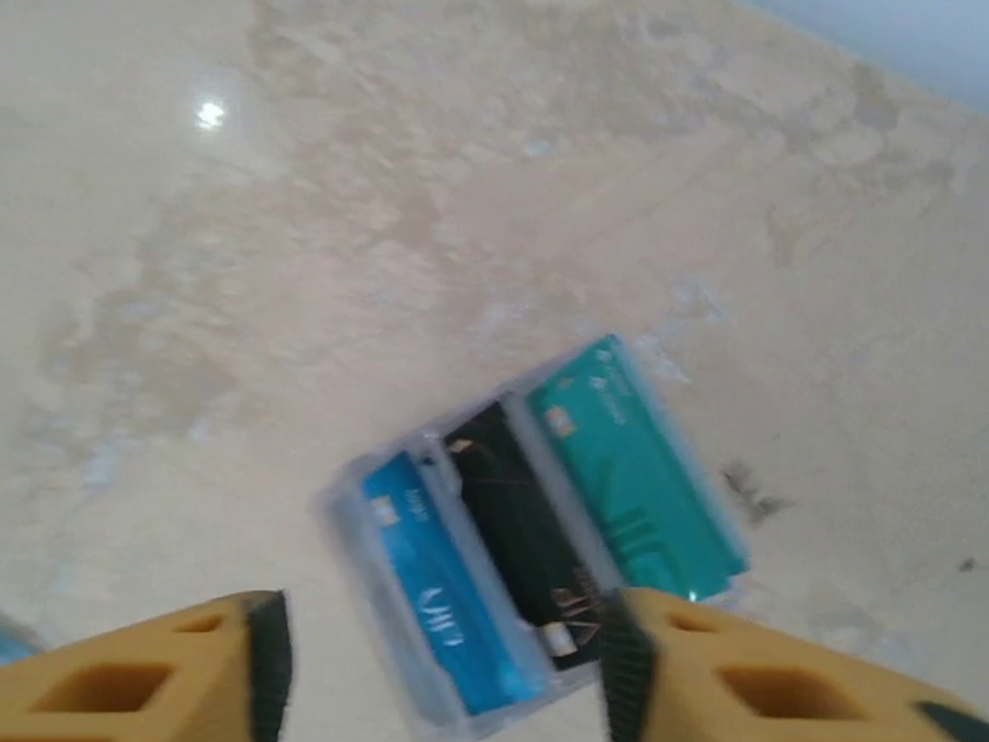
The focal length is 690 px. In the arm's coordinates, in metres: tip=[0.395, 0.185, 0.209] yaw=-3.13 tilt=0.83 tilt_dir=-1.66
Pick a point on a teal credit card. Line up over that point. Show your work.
Teal credit card: at (667, 535)
Where the gripper would land: (398, 624)
Gap right in the picture ≈ 0.088 m
Gap up in the picture ≈ 0.028 m
Picture right, in the arm's axes = (cos(yaw), sin(yaw)) = (cos(-3.13), sin(-3.13)) = (-1.000, -0.012)
Picture up, in the arm's axes = (-sin(yaw), cos(yaw)) = (0.012, -1.000)
Move = gap right × picture right + gap up × picture up = 0.088 × (-1.000, -0.012) + 0.028 × (0.012, -1.000) = (-0.088, -0.029) m
New position = tip + move = (0.395, 0.185) + (-0.088, -0.029) = (0.307, 0.156) m
Distance to move = √((-0.088)² + (-0.029)²) = 0.093 m
Lined up to begin with (within 0.02 m)? 0.093 ≥ 0.02, so no
